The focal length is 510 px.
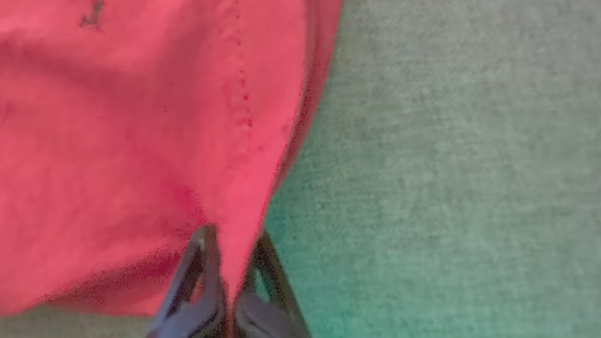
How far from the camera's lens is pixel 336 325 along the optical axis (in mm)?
96

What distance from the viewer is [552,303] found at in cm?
10.0

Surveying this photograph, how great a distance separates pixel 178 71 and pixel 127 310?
0.049 metres

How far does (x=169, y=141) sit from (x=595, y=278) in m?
0.085

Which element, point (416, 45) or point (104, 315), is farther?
point (416, 45)

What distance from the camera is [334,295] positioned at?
0.098 metres

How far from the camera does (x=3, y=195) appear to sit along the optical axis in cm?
9.2

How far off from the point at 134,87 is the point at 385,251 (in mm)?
58

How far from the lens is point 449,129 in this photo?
11.0 centimetres

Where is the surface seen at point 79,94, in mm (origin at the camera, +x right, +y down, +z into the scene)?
(-44, -15, 96)

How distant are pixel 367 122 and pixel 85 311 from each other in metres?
0.069

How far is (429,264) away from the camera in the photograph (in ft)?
0.332

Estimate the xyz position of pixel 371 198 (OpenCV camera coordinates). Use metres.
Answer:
(0.014, 0.006, 0.104)

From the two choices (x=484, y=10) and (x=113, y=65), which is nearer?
(x=113, y=65)

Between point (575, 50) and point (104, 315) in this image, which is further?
point (575, 50)

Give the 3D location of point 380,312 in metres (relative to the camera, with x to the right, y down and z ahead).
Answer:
(0.015, 0.027, 0.098)

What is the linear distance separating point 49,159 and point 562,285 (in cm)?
10.1

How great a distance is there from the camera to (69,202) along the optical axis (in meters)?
0.093

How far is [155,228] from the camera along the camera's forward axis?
3.72 inches

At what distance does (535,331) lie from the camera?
99mm
